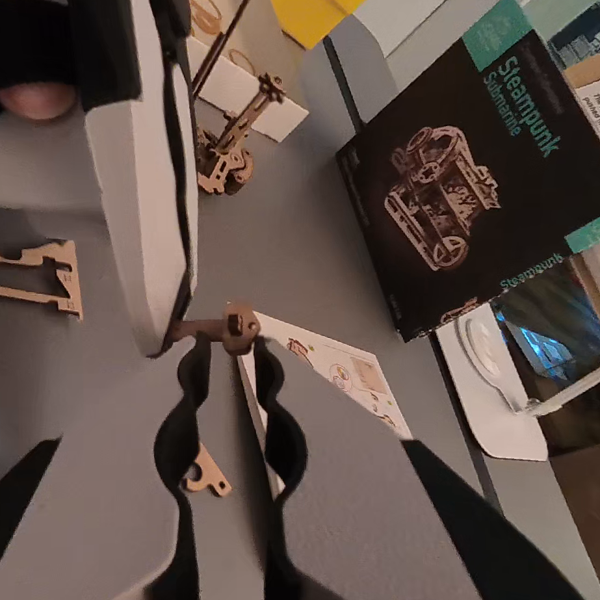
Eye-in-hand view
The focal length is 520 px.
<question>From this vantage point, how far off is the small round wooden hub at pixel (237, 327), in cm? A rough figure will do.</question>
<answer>15 centimetres</answer>
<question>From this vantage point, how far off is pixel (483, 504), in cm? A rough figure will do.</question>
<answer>8 centimetres</answer>
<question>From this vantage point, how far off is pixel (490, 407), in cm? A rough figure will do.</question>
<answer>50 centimetres</answer>
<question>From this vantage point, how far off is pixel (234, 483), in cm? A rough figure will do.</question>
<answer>23 centimetres</answer>
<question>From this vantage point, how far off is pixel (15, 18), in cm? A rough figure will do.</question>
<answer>13 centimetres</answer>
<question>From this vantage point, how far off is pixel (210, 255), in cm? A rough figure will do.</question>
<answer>31 centimetres</answer>
